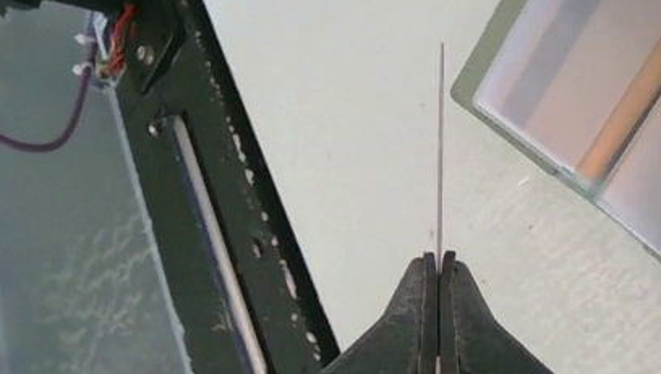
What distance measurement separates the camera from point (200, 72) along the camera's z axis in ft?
1.626

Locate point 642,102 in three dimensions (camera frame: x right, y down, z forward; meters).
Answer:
(0.105, -0.028, 0.221)

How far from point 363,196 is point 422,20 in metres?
0.092

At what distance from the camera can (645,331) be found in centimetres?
22.9

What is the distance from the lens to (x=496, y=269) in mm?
284

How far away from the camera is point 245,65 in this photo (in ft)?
1.486

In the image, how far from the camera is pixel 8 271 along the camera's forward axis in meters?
0.790

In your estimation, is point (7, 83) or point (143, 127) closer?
point (143, 127)

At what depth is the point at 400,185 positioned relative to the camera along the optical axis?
1.094 feet

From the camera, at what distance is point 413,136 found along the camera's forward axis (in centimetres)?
32.9

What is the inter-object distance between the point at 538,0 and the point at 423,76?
0.080 m

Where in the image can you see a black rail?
(224, 209)

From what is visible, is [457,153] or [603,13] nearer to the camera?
[603,13]

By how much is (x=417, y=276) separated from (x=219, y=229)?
0.344 metres

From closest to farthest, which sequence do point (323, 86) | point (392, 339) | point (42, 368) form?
point (392, 339) → point (323, 86) → point (42, 368)

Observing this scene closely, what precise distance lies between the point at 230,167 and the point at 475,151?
0.659 ft

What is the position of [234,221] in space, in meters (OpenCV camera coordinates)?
(-0.057, 0.021, 0.448)

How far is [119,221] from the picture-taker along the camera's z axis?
0.576m
